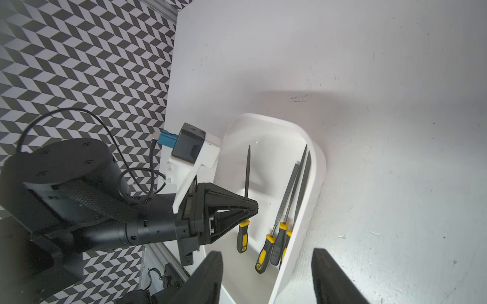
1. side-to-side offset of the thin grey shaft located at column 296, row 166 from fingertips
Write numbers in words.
Right seven centimetres
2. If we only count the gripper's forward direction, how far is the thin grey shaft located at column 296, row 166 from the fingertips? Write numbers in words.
Sixteen centimetres
